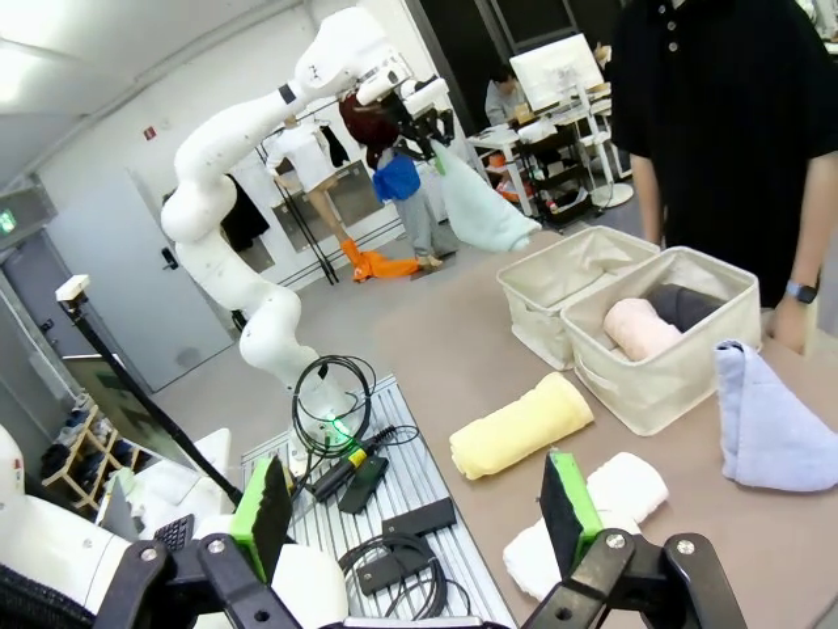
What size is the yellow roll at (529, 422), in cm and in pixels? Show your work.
Actual span ≈ 21.4 cm
Endpoints: (458, 467), (577, 393)
Span in pixels = √((577 - 458)² + (467 - 393)²) = 140 px
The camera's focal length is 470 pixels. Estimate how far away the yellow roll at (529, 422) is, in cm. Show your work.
Depth = focal length × actual span / span in pixels = 470 × 21.4 / 140 = 71.8 cm
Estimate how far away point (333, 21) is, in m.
0.688
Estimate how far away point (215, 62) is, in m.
3.463
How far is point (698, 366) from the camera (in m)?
0.602
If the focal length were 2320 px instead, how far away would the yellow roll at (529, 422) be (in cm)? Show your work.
Depth = focal length × actual span / span in pixels = 2320 × 21.4 / 140 = 354.6 cm
